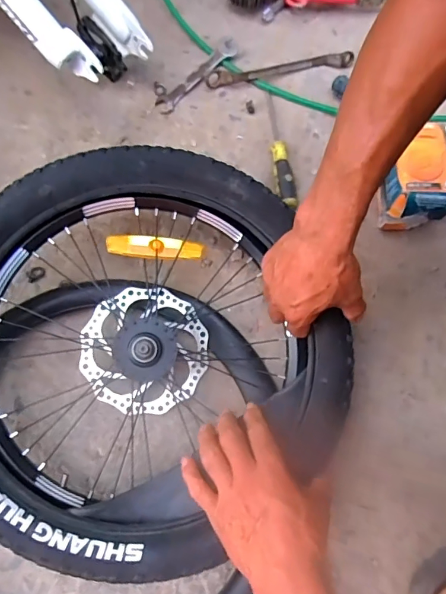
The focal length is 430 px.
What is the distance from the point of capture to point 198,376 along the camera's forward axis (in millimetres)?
534

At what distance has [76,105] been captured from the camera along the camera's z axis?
665mm

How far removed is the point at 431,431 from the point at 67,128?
0.650 meters

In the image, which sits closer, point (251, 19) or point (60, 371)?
point (60, 371)

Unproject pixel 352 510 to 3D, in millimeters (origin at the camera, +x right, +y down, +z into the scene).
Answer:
(151, 248, 504)

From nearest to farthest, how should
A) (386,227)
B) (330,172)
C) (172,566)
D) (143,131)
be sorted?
(330,172), (172,566), (386,227), (143,131)

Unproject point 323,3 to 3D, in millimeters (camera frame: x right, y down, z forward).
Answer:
(159, -463, 683)

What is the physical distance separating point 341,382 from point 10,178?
524 millimetres

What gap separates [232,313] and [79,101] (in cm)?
41.4

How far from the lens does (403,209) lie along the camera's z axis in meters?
0.543

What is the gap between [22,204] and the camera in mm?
457

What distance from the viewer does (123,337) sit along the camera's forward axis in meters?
0.463

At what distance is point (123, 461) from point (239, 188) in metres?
0.350

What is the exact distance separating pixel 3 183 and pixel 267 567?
1.908 feet

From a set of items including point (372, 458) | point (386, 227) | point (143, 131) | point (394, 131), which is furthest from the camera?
point (143, 131)

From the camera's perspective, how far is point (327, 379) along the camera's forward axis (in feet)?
1.504

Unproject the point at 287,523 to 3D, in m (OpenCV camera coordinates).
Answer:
(0.055, 0.194, 0.372)

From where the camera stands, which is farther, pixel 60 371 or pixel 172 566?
pixel 60 371

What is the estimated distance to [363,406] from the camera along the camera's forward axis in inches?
20.94

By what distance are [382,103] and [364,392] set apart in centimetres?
34.8

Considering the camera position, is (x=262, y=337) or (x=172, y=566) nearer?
(x=172, y=566)

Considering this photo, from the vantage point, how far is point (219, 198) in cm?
48.1

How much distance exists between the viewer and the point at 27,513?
0.416 m
